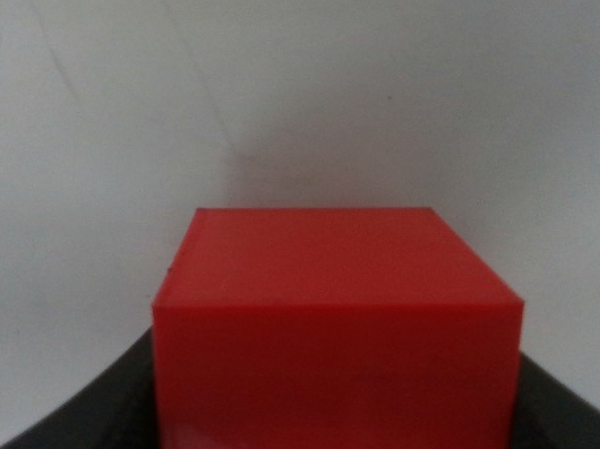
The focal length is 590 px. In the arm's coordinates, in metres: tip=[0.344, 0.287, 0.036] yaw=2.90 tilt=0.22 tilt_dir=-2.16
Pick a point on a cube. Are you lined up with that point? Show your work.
Cube: pixel (334, 324)
Where the gripper would land: (303, 344)
Error right in the image ≈ -0.001 m
Error up in the image ≈ 0.022 m
Image right, in the arm's axes = (cos(yaw), sin(yaw)) = (cos(2.90), sin(2.90)) = (-0.971, 0.239)
Image up, in the arm's axes = (-sin(yaw), cos(yaw)) = (-0.239, -0.971)
Move = error right × image right + error up × image up = -0.001 × (-0.971, 0.239) + 0.022 × (-0.239, -0.971) = (-0.004, -0.022) m
Target = tip + move = (0.344, 0.287) + (-0.004, -0.022) = (0.340, 0.265) m
Length of the move = √((-0.004)² + (-0.022)²) = 0.022 m
Lined up (within 0.02 m)? 0.022 ≥ 0.02, so no
